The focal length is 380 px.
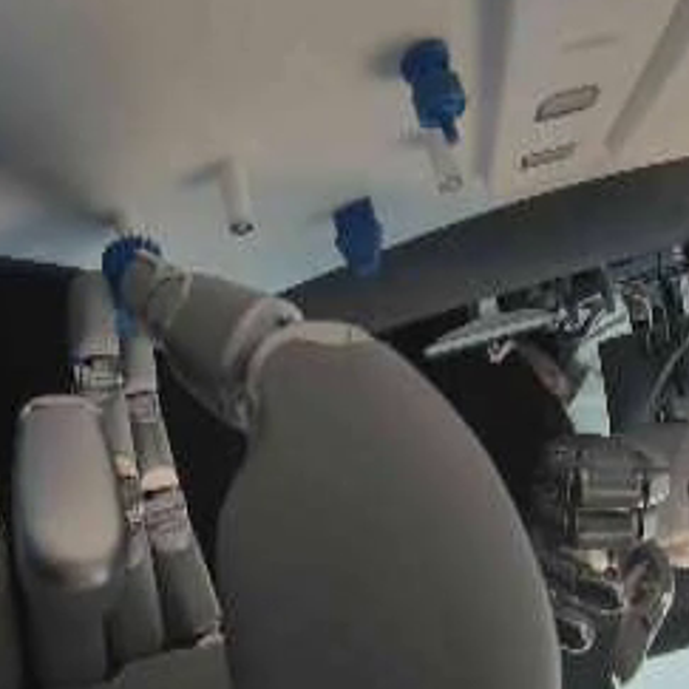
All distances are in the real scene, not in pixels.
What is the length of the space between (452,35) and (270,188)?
3.04 inches

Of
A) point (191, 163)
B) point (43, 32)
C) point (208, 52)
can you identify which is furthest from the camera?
point (191, 163)

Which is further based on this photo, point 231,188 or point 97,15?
point 231,188

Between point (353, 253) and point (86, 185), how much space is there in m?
0.112

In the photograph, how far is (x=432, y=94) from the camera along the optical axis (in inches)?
3.76

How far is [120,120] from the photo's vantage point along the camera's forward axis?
0.078 meters

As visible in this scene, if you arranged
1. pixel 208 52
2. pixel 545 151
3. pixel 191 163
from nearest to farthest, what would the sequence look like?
pixel 208 52, pixel 191 163, pixel 545 151

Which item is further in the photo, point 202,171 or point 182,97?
point 202,171

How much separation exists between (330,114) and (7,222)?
0.103 m

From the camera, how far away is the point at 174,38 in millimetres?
65

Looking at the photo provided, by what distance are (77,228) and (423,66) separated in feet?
0.377

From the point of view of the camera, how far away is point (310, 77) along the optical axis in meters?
0.094

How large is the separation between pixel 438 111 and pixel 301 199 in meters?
0.075

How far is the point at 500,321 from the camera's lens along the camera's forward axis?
1.542 meters

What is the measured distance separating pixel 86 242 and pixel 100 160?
1.75 inches

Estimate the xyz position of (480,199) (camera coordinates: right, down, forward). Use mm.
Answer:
(78, -65, 212)

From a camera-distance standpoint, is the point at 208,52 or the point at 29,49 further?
the point at 208,52

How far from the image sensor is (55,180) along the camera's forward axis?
83mm

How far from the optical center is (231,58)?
0.253 ft

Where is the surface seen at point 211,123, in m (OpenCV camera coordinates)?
(-0.033, -0.049, 0.095)

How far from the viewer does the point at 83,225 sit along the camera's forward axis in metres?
0.108

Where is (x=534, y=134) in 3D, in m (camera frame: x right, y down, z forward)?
(0.073, -0.063, 0.134)

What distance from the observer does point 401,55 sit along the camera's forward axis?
0.314 ft
